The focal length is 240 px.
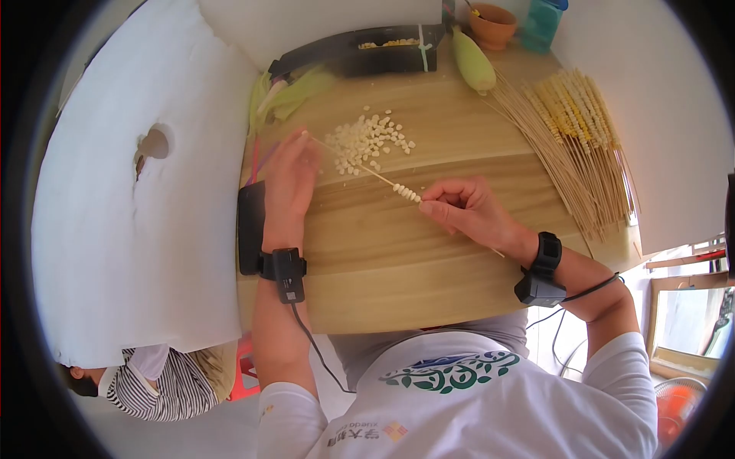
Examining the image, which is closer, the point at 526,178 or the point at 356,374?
the point at 526,178

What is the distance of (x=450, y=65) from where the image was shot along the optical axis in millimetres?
365

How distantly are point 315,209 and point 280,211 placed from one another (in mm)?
75

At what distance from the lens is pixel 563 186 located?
0.296m

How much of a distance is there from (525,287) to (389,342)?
0.340m

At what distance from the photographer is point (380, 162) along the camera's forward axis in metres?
0.353

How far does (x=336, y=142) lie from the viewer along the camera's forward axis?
0.366 metres

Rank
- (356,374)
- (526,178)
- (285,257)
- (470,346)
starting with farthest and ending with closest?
(356,374)
(470,346)
(526,178)
(285,257)

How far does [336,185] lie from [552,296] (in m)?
0.343

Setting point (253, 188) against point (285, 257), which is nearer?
point (285, 257)

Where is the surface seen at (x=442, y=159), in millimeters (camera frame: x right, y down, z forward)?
(85, -103, 338)

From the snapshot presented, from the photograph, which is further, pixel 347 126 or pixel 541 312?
pixel 541 312

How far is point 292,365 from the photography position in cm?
26.9

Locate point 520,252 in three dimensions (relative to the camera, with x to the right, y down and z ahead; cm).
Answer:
(15.8, 3.0, 24.4)

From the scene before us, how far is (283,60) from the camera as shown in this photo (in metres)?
0.415

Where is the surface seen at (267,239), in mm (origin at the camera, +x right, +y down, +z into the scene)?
(-163, 18, 294)

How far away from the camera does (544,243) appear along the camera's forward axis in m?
0.237

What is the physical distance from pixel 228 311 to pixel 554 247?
493 millimetres

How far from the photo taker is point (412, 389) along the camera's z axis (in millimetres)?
230

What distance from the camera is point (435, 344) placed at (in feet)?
1.260

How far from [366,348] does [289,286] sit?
30.6cm

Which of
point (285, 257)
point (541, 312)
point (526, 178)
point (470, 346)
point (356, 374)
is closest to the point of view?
point (285, 257)

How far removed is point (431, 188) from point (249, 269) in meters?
0.328
